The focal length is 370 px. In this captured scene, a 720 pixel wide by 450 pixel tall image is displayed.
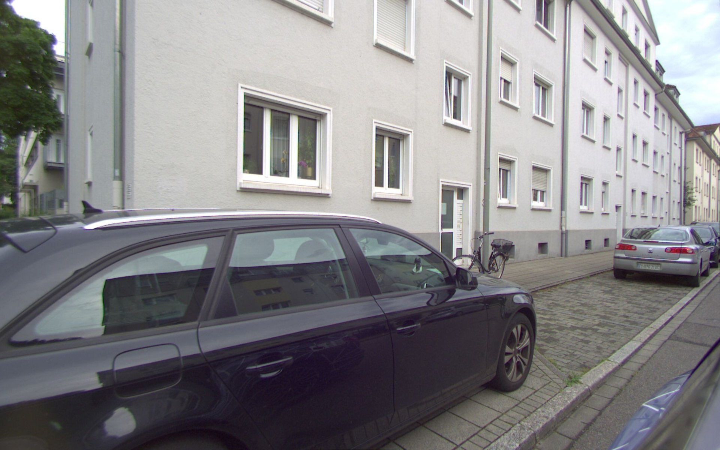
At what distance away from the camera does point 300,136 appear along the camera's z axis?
726 centimetres

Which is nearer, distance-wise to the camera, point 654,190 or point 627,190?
point 627,190

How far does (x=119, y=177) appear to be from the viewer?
5.24 m

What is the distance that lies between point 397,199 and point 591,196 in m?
12.9

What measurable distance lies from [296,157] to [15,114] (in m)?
15.6

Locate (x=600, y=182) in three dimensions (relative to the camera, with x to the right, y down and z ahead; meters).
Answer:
(11.23, -1.68, 17.02)

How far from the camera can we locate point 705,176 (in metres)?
45.0

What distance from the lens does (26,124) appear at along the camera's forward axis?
553 inches

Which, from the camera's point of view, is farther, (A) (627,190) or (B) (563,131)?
(A) (627,190)

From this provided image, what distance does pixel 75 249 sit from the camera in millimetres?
1320

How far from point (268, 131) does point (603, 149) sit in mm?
16941

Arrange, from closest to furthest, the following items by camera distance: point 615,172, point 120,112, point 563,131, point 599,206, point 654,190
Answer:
point 120,112 → point 563,131 → point 599,206 → point 615,172 → point 654,190

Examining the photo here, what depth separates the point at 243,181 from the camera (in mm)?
6114

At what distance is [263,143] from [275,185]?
76 centimetres

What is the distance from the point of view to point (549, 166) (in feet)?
45.1

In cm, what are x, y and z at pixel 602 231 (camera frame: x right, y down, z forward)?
(1137, 47, 1712)

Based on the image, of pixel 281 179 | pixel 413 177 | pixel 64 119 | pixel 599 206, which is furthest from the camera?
pixel 599 206

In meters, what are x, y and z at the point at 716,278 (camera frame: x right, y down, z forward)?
(9.71, 1.49, 10.01)

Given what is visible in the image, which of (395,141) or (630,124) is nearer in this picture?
(395,141)

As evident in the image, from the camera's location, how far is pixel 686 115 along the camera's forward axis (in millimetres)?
31355

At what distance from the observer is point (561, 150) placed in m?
14.5

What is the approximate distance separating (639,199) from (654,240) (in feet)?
53.3

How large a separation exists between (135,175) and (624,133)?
23.5 metres
